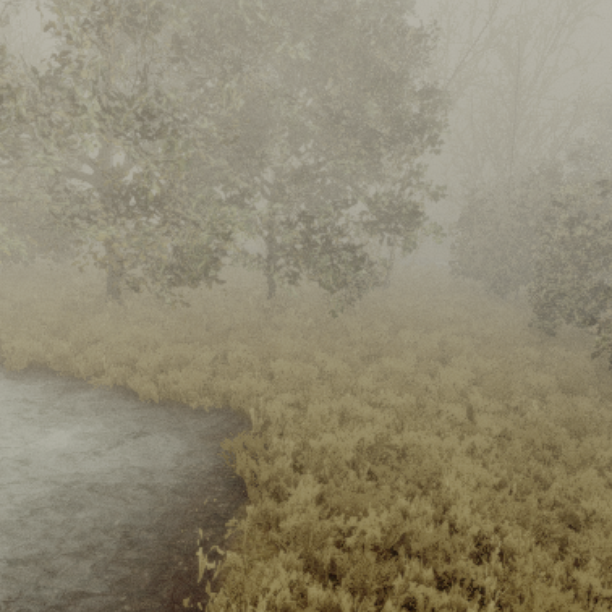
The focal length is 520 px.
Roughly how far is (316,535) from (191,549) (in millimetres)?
1398

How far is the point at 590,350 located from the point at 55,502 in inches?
558

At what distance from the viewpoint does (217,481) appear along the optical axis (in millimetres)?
7187

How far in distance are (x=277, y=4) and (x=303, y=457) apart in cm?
1131

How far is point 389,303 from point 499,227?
698 centimetres

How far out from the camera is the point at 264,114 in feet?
51.5

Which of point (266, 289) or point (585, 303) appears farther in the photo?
point (266, 289)

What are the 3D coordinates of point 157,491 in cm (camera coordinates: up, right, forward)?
(-245, -196, 686)

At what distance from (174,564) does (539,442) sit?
5.74m

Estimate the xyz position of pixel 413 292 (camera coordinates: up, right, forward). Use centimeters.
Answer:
(56, 438, 2112)

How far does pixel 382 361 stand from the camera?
11716 mm

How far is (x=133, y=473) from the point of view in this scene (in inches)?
286

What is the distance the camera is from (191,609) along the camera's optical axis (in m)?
4.93

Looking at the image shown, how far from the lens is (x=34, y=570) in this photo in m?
5.30

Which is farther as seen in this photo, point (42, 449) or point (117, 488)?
point (42, 449)

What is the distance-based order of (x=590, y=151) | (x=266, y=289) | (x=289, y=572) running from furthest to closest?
(x=590, y=151)
(x=266, y=289)
(x=289, y=572)

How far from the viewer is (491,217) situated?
22260mm

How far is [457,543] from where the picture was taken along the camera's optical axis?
17.8 ft

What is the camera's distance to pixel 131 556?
5.60 metres

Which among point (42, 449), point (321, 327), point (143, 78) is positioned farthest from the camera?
point (321, 327)

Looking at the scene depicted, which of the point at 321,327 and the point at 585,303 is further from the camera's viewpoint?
the point at 585,303

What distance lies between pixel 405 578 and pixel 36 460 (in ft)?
17.6

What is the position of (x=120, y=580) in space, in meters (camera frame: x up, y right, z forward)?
(-2.77, -1.87, 5.24)
